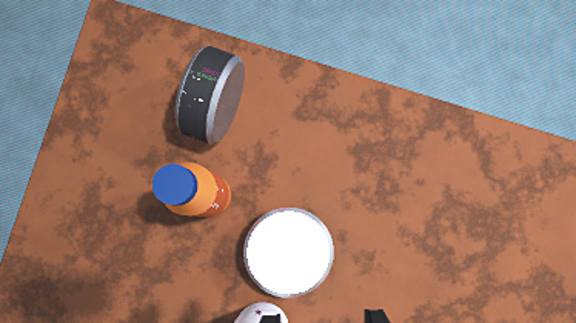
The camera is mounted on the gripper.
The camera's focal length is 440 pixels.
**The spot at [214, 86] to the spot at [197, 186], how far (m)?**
0.090

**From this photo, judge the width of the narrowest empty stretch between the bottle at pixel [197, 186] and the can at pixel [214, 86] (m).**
0.024

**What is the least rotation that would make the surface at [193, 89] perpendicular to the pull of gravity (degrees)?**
12

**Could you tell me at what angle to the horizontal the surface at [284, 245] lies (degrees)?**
0

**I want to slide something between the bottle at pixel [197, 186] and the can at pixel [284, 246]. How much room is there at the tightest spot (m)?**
0.034

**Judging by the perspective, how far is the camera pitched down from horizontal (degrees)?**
81

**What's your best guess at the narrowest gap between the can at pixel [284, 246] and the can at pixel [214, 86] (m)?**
0.081

